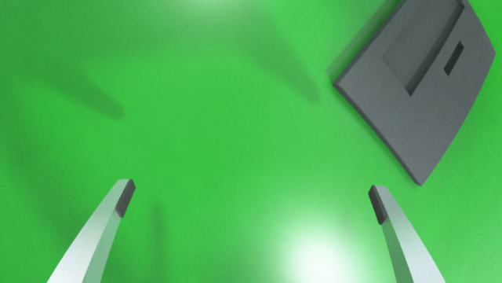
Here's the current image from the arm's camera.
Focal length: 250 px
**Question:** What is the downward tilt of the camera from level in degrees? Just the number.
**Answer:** 78

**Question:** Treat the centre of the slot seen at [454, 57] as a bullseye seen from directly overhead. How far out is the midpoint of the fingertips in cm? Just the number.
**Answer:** 15.4

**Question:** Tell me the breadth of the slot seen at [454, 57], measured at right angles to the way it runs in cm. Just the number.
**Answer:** 0.7

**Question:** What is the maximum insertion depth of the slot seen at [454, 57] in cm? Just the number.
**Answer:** 0.6

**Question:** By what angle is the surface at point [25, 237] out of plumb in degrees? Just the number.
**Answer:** 90

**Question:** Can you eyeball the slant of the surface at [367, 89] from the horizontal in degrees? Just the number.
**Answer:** 0

